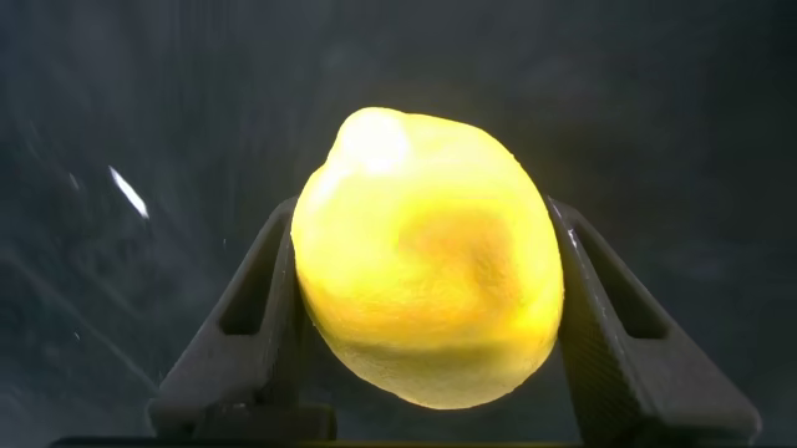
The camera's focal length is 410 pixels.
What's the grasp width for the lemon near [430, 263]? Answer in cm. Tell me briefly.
A grasp on the lemon near [430, 263] requires a jaw opening of about 7 centimetres.
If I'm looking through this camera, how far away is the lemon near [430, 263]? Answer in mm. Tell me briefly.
The distance from the camera to the lemon near [430, 263] is 84 millimetres.
